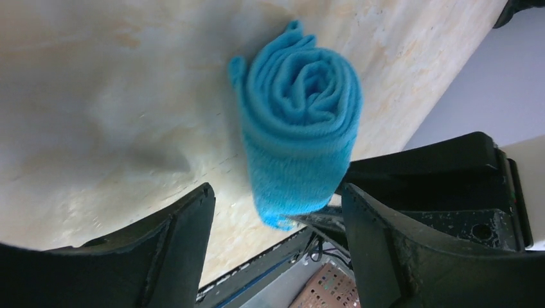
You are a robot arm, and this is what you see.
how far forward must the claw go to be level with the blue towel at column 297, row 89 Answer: 2.5 centimeters.
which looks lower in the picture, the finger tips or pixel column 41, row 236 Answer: Pixel column 41, row 236.
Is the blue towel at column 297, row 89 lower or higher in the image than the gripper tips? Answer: Higher.
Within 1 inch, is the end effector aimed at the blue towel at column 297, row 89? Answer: No.
